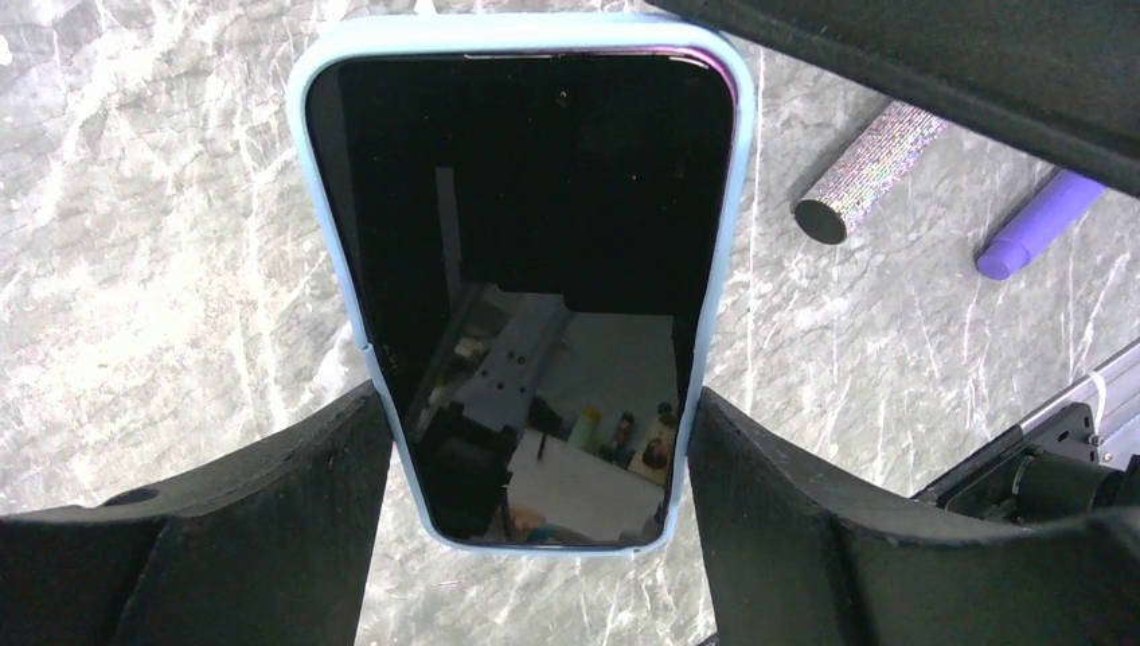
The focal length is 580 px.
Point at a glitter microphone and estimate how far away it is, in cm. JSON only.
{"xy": [873, 164], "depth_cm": 36.5}
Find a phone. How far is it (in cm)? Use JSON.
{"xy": [524, 144], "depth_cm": 9.6}
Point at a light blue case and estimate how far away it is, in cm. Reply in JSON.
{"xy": [484, 32], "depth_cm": 8.6}
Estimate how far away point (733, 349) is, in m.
0.378
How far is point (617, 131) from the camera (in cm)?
9.3
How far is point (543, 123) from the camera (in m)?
0.093
